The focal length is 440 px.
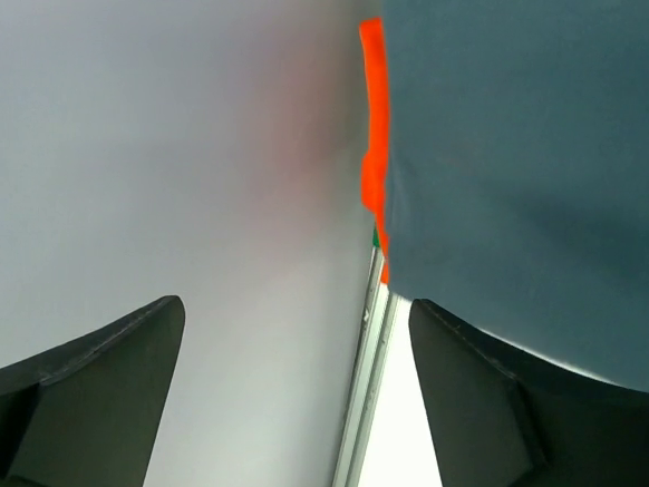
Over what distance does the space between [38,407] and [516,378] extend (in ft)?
0.276

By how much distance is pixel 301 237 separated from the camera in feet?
1.066

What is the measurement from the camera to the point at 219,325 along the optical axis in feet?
0.962

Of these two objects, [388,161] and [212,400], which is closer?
[388,161]

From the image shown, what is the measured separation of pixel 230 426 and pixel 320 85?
0.261 m

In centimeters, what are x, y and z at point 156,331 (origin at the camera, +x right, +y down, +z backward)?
(-5.0, 2.6, -12.8)

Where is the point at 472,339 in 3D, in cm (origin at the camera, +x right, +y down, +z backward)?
(3.5, 2.3, -10.2)

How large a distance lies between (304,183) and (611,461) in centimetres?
26.8

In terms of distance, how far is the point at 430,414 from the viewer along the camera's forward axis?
12.9cm

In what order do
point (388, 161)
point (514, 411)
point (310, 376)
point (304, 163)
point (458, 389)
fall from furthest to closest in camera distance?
point (310, 376)
point (304, 163)
point (388, 161)
point (458, 389)
point (514, 411)

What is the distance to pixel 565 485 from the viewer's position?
6.6 cm

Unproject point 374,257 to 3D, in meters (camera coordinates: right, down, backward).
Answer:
(0.041, 0.012, -0.360)

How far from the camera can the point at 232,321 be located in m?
0.301

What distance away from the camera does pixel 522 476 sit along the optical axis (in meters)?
0.074

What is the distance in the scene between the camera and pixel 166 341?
13.7cm

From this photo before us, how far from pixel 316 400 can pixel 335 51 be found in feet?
0.973

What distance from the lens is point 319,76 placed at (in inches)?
11.40

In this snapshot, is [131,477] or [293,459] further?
[293,459]

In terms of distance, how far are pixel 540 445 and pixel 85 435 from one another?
8.6 centimetres

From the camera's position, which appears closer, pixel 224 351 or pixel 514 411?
pixel 514 411

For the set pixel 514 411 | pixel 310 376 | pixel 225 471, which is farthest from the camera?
pixel 310 376

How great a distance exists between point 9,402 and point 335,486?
0.428m

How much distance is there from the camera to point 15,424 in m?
0.066
